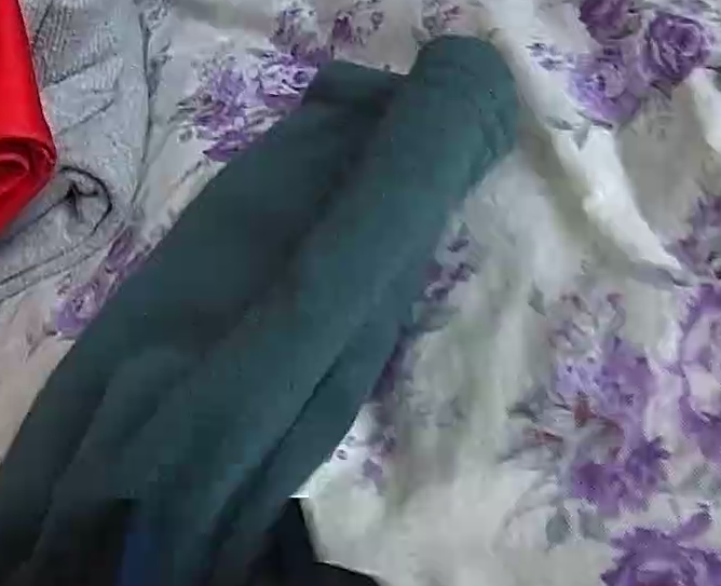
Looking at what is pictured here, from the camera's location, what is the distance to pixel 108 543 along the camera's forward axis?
0.299 feet

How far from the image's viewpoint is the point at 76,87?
0.193m

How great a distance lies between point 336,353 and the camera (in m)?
0.120

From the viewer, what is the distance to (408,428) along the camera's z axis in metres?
0.120

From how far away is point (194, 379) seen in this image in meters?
0.114

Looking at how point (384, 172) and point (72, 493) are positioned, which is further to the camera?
point (384, 172)

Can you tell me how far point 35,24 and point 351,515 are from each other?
16.7cm

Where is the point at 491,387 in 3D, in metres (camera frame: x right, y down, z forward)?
(0.024, 0.017, 0.118)

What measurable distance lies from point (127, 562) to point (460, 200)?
9.5 cm

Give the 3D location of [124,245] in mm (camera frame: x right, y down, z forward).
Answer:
(-67, -14, 181)

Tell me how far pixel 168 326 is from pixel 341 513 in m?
0.053

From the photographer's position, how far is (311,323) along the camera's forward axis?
0.382ft

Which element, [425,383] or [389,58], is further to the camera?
[389,58]

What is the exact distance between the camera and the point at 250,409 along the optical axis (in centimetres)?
11.0

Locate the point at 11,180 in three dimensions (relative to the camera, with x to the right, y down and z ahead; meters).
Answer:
(-0.095, -0.033, 0.164)

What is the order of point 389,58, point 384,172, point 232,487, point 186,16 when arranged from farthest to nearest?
point 186,16 > point 389,58 > point 384,172 > point 232,487

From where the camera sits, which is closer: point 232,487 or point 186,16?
point 232,487

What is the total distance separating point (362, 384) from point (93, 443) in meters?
0.053

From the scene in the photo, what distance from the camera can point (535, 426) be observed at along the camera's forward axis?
0.110 m

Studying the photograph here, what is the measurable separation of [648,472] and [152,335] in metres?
0.099

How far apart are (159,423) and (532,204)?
86 mm

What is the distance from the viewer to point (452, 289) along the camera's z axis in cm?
13.3

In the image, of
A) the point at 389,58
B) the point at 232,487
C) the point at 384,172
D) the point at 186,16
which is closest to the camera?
the point at 232,487
